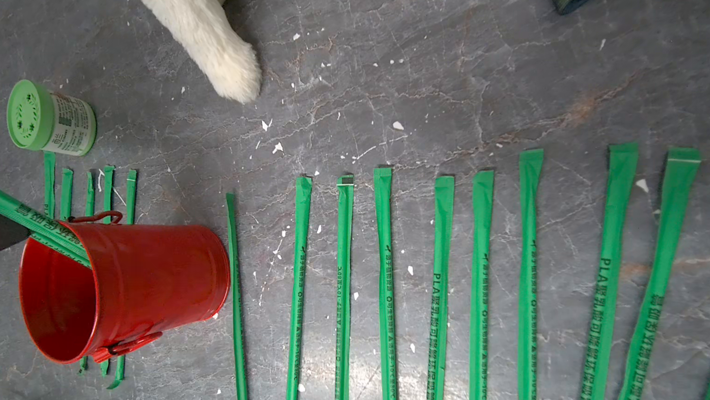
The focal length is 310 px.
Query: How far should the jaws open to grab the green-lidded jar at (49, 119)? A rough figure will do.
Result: 6 centimetres.
